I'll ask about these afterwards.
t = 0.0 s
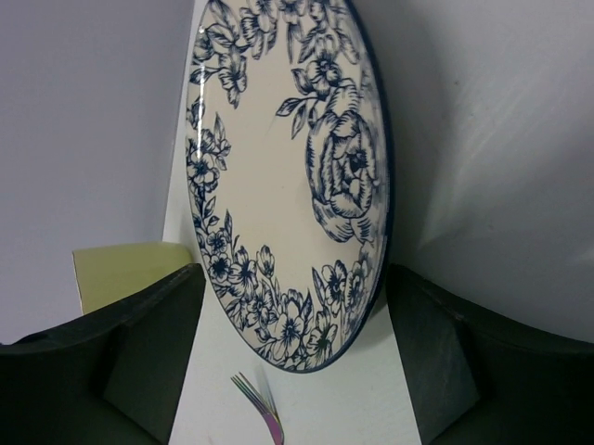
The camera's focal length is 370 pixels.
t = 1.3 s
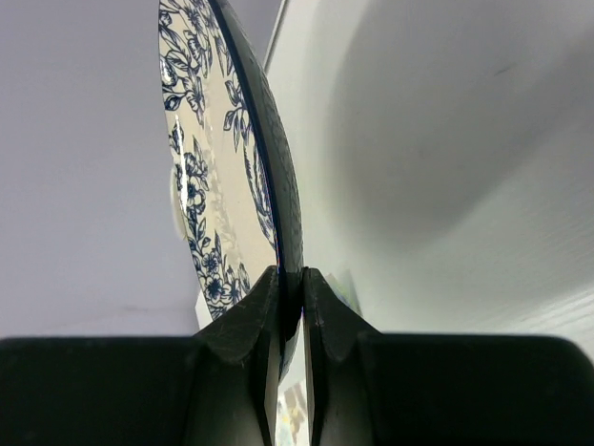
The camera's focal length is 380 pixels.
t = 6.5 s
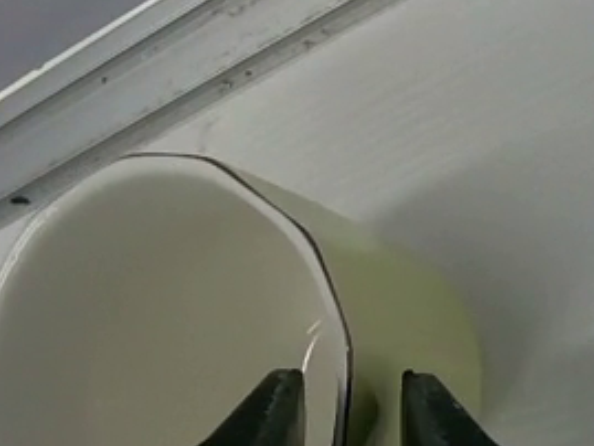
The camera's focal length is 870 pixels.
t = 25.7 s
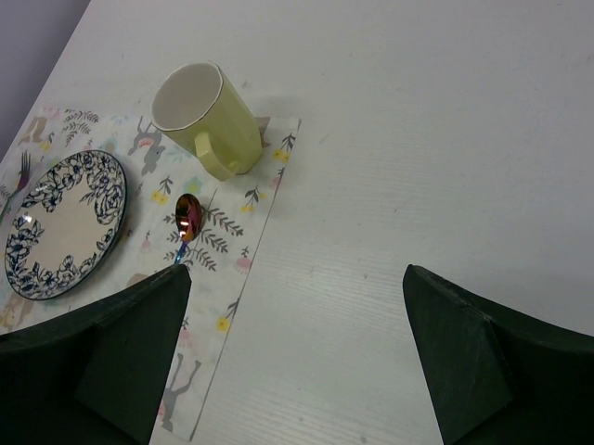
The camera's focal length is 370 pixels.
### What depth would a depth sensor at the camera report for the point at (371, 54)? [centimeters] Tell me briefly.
The camera depth at the point at (371, 54) is 42.3 centimeters.

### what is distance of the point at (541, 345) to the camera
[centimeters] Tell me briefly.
The point at (541, 345) is at a depth of 6.5 centimeters.

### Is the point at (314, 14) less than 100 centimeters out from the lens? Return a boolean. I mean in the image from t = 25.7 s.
True

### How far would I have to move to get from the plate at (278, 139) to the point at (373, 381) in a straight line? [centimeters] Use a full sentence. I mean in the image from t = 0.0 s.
distance from the plate at (278, 139) to the point at (373, 381) is roughly 14.1 centimeters

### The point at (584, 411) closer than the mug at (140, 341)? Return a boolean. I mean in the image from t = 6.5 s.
False

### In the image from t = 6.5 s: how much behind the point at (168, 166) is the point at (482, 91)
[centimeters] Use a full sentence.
The extra depth of the point at (482, 91) over the point at (168, 166) is 9.6 centimeters.

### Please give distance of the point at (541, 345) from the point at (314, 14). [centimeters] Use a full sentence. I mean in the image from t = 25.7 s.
From the point at (541, 345) to the point at (314, 14) it is 51.9 centimeters.

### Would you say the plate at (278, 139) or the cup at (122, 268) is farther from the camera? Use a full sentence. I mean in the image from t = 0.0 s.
Of the plate at (278, 139) and the cup at (122, 268), the camera is farther from the cup.

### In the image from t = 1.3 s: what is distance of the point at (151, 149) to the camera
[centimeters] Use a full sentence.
From where the picture was taken, the point at (151, 149) is about 54.6 centimeters away.

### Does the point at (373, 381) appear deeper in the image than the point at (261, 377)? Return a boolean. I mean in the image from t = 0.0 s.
False

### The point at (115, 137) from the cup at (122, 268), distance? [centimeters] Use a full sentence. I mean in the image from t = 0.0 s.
The estimated distance from the cup at (122, 268) to the point at (115, 137) is 16.2 centimeters.

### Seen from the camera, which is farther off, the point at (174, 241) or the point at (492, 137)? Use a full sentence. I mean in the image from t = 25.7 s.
Between the point at (174, 241) and the point at (492, 137), the more distant from the lens is the point at (174, 241).

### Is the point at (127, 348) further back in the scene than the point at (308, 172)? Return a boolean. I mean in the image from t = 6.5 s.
False

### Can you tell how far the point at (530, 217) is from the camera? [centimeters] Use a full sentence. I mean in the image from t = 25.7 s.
The point at (530, 217) lies at roughly 29.7 centimeters from the camera.

